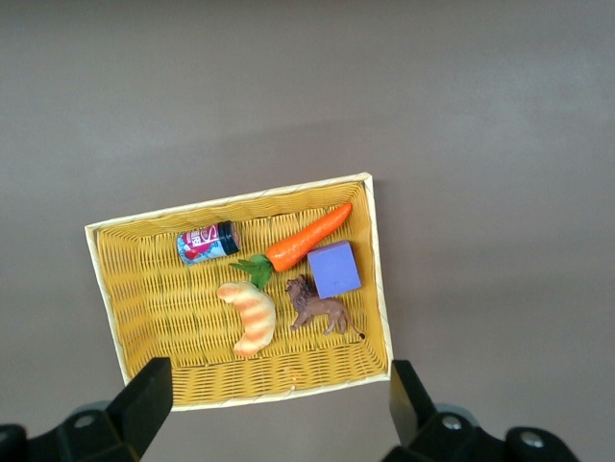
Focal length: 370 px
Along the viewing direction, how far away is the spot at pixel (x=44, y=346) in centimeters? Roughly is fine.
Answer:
59
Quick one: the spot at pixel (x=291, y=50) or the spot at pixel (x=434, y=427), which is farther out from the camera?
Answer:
spot at pixel (x=291, y=50)
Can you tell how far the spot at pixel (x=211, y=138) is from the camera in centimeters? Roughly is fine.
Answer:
54
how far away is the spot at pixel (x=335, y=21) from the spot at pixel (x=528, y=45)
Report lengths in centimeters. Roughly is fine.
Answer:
27
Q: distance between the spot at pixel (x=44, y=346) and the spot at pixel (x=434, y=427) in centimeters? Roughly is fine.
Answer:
68
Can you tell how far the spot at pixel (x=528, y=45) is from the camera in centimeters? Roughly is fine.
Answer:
52
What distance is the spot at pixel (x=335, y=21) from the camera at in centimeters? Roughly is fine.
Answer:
52
